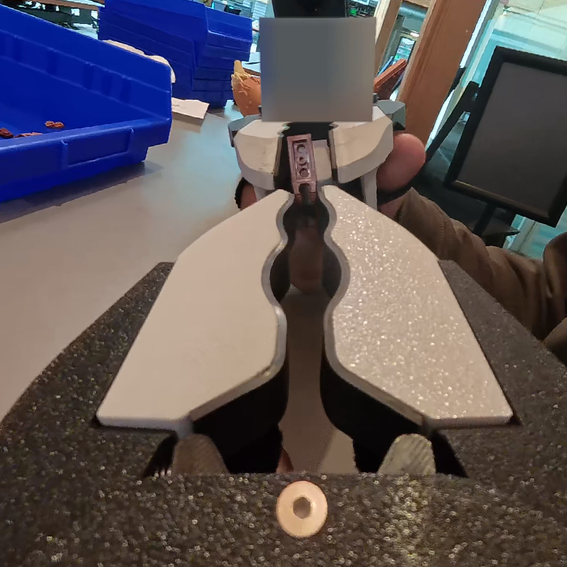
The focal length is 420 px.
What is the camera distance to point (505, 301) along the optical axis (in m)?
0.36

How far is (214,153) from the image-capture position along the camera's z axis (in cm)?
53.6

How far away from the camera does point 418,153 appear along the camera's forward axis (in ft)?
0.69

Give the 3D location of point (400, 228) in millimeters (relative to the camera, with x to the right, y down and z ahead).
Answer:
(30, -15, 104)

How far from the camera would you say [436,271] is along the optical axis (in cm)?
9.1

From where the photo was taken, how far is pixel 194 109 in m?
0.64

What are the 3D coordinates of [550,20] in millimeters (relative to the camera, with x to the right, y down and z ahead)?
(2638, -2610, 3638)

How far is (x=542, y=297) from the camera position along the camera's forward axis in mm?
371

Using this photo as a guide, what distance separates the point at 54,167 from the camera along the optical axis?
31.5cm

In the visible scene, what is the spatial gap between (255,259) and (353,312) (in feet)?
0.09

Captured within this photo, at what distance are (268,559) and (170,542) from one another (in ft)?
0.04

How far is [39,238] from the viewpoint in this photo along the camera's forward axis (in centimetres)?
29.1

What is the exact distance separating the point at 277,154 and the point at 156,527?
0.12m

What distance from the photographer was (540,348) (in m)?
0.07

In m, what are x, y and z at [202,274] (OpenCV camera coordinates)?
(-0.017, -0.003, 0.094)
